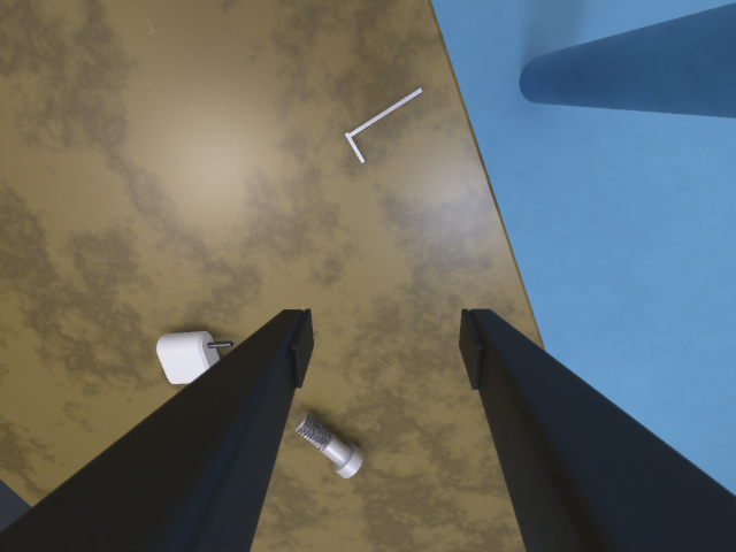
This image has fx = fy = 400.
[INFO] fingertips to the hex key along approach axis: 0.151 metres
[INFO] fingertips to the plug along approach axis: 0.143 metres
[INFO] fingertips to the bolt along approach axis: 0.143 metres
